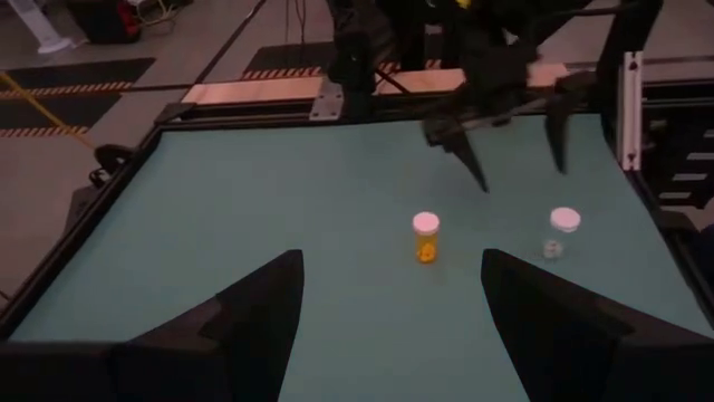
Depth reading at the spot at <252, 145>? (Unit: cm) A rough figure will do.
59 centimeters
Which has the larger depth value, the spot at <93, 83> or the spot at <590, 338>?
the spot at <93, 83>
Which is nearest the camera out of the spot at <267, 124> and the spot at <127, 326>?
the spot at <127, 326>
